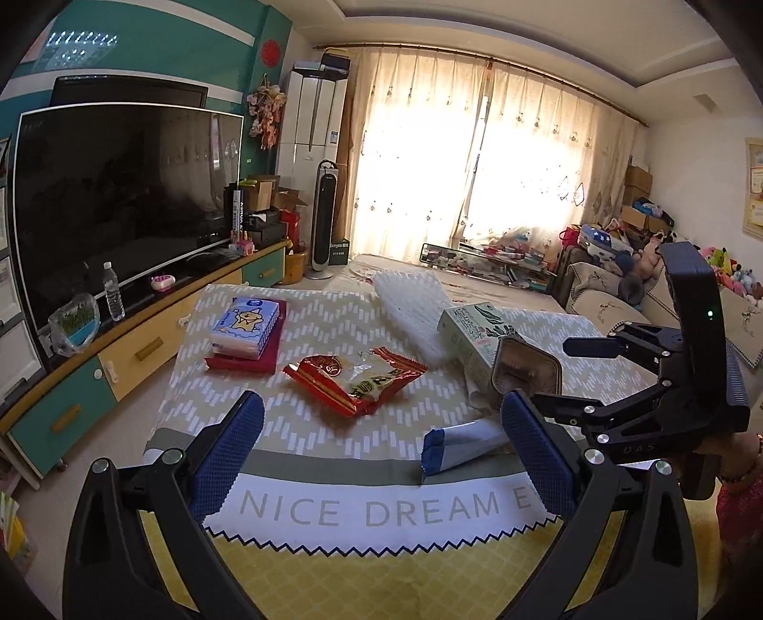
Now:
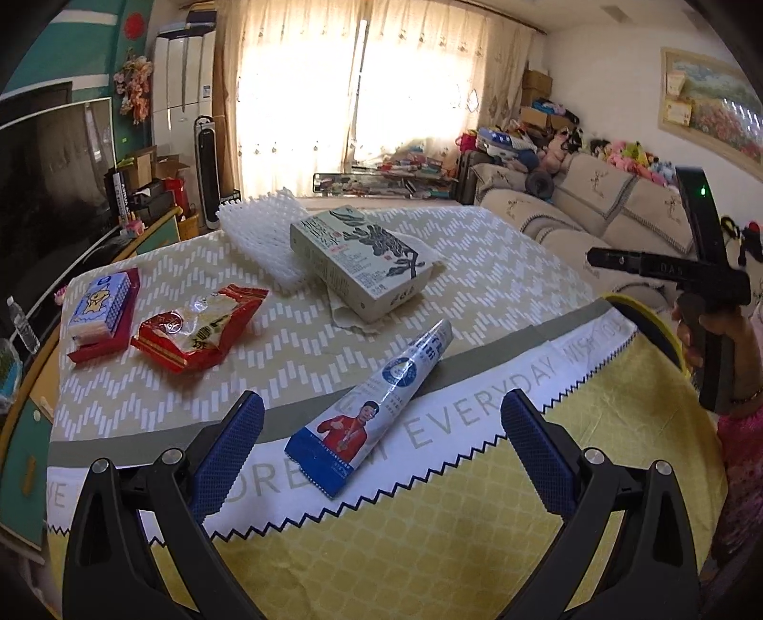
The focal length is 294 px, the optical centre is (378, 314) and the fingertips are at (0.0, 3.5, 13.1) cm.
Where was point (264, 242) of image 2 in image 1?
[412, 316]
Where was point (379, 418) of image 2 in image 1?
[499, 482]
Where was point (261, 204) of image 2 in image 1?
[412, 281]
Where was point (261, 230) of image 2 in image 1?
[410, 304]
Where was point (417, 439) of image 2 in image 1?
[521, 502]
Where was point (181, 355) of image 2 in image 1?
[351, 402]
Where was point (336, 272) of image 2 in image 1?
[479, 362]
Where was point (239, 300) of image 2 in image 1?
[394, 365]
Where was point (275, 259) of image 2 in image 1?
[424, 335]
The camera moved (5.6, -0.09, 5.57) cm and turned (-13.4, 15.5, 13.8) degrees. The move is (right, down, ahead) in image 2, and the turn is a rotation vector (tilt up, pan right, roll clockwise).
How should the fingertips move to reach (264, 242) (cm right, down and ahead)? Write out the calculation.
Match in image 1: (412, 316)
Lens distortion: too large to triangulate
Depth ≈ 26.7 cm
Right of the camera ≈ -11.2 cm
Down from the camera ≈ -7.0 cm
From the fingertips = (right, down, depth) - fingertips = (-11.2, -7.0, 26.7) - (0.0, 3.5, 13.1) = (-11.2, -10.5, 13.6) cm
Between the fingers? no
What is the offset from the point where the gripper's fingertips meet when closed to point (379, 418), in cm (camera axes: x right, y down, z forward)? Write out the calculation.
Match in image 1: (499, 482)
Lens distortion: too large to triangulate
Depth ≈ 14.5 cm
Right of the camera ≈ 0.0 cm
Down from the camera ≈ 5.4 cm
From the fingertips = (right, down, depth) - fingertips = (0.0, 5.4, 14.5) - (0.0, 3.5, 13.1) = (0.0, 1.9, 1.4) cm
Between the fingers? no
